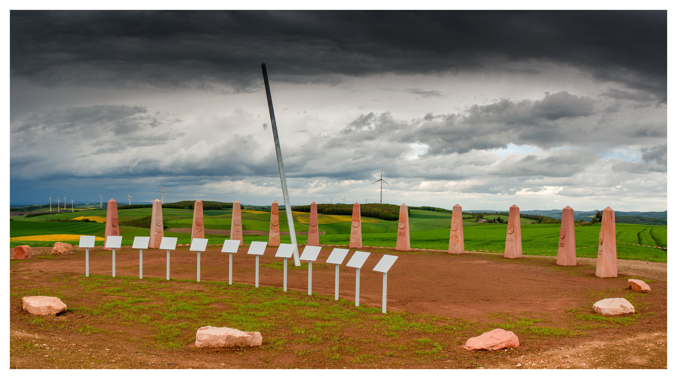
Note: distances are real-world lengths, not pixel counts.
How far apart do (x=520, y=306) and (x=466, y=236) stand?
2252 centimetres

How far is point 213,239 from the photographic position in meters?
31.8

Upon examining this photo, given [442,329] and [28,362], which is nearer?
[28,362]

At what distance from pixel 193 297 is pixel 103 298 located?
2.43 m

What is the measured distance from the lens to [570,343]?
797 centimetres

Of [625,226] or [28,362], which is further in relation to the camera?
[625,226]

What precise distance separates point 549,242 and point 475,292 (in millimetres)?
18430

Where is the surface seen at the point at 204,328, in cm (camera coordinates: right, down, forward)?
(-253, 261, 762)

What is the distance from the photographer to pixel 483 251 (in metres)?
24.8

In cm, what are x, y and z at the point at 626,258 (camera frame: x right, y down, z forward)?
(1546, 368, 2172)

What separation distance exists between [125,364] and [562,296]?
12.1m

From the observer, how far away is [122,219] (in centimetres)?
4788

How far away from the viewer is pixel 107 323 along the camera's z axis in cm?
887

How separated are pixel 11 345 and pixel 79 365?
1715 mm

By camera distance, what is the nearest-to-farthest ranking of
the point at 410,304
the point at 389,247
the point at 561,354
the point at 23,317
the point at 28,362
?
the point at 28,362
the point at 561,354
the point at 23,317
the point at 410,304
the point at 389,247

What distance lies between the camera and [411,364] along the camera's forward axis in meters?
6.80

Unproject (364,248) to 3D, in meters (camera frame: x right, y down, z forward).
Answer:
(1.60, 3.65, 24.81)

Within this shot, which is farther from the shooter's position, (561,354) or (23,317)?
(23,317)

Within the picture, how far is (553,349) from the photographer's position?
761 centimetres

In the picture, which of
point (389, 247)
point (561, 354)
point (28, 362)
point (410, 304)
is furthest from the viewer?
point (389, 247)

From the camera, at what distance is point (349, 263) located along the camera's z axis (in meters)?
10.6

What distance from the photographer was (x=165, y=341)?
7.69m

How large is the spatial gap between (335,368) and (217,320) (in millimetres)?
3721
